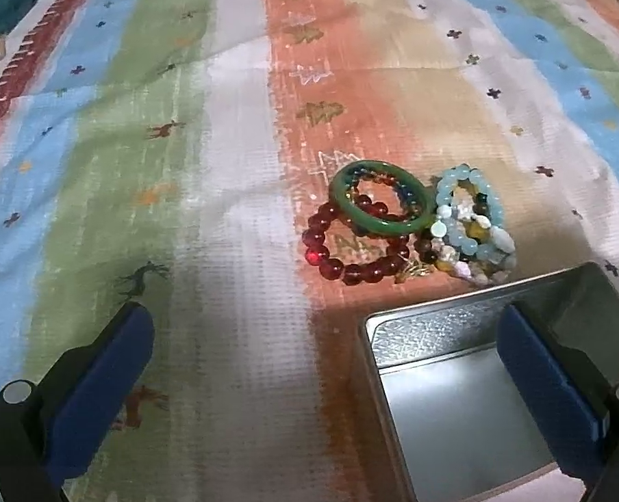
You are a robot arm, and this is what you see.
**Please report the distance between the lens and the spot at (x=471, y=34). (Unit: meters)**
0.442 meters

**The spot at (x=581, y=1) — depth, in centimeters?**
59.3 centimeters

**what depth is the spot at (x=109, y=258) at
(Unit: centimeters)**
26.2 centimeters

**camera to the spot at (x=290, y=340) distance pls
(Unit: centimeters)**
24.0 centimeters

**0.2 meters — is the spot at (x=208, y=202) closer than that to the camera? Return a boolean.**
false

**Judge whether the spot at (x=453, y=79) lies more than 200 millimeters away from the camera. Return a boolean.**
true

